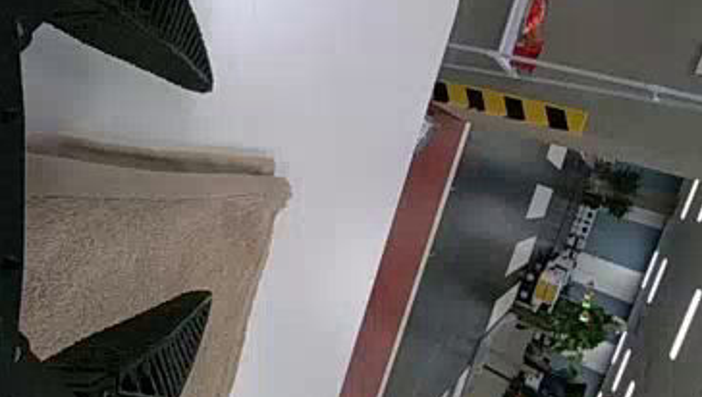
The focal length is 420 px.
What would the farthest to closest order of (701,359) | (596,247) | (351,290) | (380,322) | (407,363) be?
(596,247)
(701,359)
(407,363)
(380,322)
(351,290)

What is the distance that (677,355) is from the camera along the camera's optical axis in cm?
648.2

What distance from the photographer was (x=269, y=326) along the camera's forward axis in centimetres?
34.8

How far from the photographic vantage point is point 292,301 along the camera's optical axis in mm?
363

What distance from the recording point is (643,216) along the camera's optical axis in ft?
41.72

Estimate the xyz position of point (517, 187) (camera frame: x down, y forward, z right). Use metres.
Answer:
(-0.130, 4.999, 2.043)

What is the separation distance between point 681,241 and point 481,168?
28.516 feet

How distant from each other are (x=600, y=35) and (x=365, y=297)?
174.6 centimetres

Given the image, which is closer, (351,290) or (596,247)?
(351,290)

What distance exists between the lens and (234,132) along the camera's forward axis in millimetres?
253

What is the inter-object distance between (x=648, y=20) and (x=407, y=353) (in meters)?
2.89

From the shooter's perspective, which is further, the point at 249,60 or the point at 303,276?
the point at 303,276

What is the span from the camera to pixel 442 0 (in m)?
0.39

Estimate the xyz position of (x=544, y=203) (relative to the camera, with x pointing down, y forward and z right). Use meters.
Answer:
(0.086, 7.222, 3.443)

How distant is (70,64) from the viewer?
6.98 inches

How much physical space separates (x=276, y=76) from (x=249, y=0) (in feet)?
0.15

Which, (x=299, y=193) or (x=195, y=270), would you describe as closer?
(x=195, y=270)

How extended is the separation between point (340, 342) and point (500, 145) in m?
3.71

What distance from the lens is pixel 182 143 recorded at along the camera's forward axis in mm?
230

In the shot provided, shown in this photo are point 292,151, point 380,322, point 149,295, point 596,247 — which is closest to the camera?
point 149,295

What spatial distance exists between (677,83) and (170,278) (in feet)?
6.24

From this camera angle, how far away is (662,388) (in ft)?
21.87

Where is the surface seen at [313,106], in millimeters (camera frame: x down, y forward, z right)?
(-65, 299, -26)
